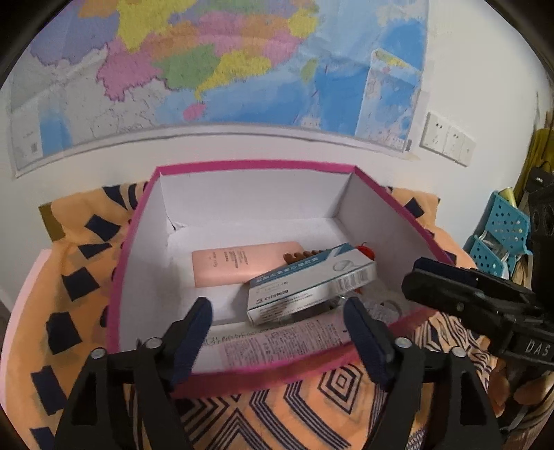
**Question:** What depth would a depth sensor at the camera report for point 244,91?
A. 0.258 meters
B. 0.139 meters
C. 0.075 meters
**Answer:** A

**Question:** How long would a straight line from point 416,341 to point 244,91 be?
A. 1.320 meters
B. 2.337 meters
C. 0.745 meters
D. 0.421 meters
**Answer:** D

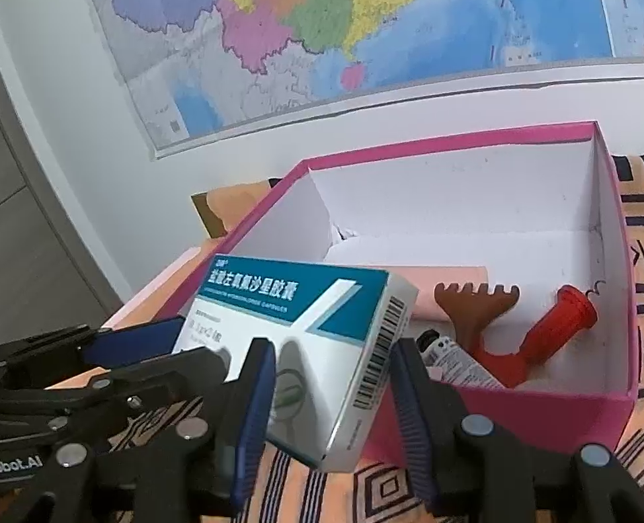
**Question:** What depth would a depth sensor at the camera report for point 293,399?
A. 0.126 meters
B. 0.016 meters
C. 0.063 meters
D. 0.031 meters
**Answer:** A

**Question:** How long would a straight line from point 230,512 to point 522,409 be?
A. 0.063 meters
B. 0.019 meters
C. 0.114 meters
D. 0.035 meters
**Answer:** C

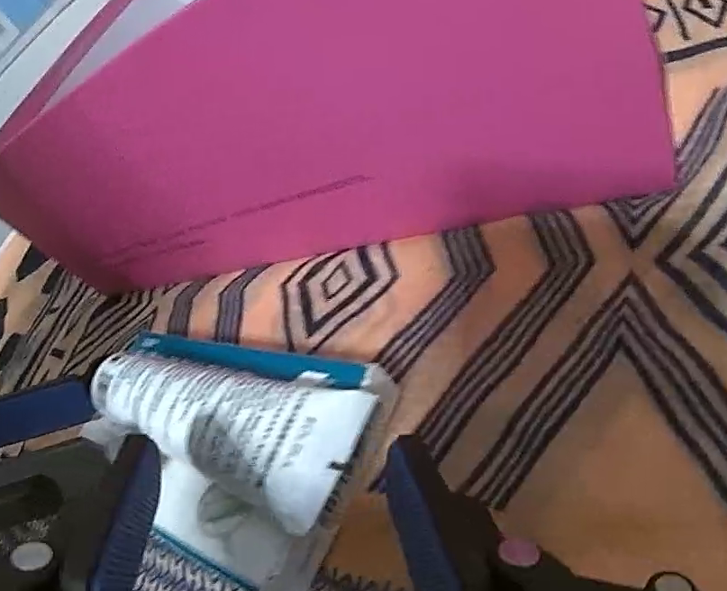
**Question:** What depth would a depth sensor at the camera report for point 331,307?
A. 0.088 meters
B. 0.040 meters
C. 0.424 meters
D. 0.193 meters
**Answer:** D

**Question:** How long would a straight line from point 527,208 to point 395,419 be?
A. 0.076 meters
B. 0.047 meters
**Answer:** A

